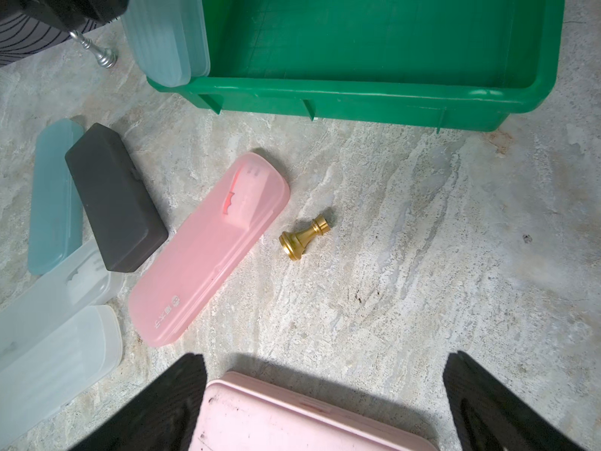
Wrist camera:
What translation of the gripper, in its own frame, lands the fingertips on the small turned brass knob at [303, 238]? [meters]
0.016 meters left / 0.027 meters down / 0.139 meters forward
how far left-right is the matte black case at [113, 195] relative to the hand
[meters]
0.245 meters left
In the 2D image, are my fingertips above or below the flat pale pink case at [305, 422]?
above
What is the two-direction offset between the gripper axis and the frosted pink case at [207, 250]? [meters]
0.115 meters left / 0.050 meters down
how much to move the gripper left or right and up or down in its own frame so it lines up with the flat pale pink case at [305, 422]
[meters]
0.011 meters left / 0.125 meters down
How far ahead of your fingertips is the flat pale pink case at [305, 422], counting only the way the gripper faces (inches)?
~1.8 inches
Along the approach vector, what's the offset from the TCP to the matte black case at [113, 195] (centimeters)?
~21.5 centimeters
